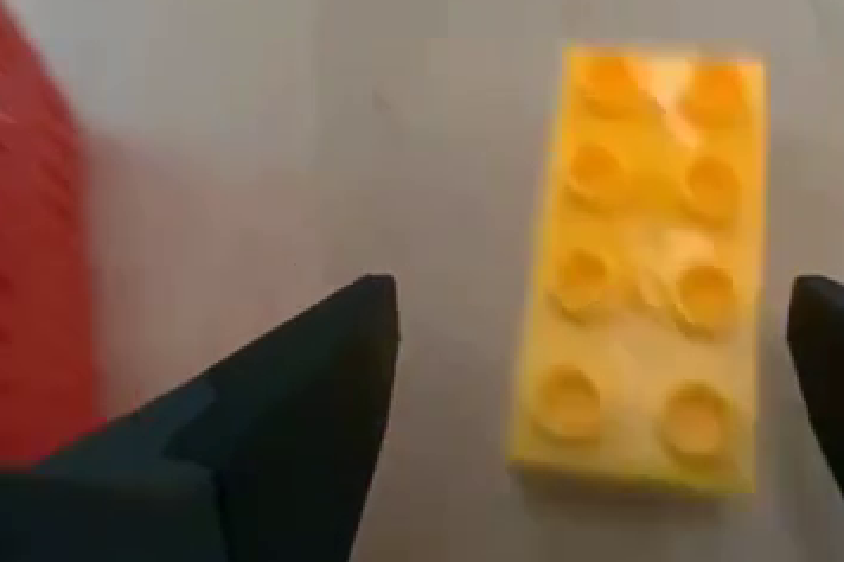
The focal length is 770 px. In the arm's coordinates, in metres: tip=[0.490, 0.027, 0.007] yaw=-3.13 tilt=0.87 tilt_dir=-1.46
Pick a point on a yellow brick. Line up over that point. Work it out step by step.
Yellow brick: at (643, 295)
Spot straight below the gripper: (594, 323)
Offset right in the picture ≈ 0.007 m
Offset up in the picture ≈ 0.000 m
Picture right, in the arm's axes = (cos(yaw), sin(yaw)) = (cos(-3.13), sin(-3.13)) = (-1.000, -0.012)
Picture up, in the arm's axes = (-sin(yaw), cos(yaw)) = (0.012, -1.000)
Move = offset right × picture right + offset up × picture up = 0.007 × (-1.000, -0.012) + 0.000 × (0.012, -1.000) = (-0.007, 0.000) m
New position = tip + move = (0.490, 0.027) + (-0.007, 0.000) = (0.483, 0.027) m
Distance to move = √((-0.007)² + 0.000²) = 0.007 m
Lined up before the move (within 0.02 m)? 0.007 < 0.02, so yes
